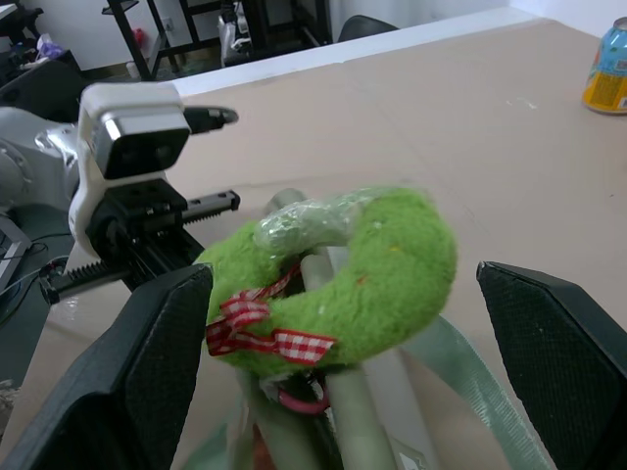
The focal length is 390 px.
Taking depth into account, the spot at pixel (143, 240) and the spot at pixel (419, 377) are 18.4 cm apart.
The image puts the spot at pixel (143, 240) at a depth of 20.7 cm.
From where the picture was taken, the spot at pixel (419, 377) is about 24.3 cm away.
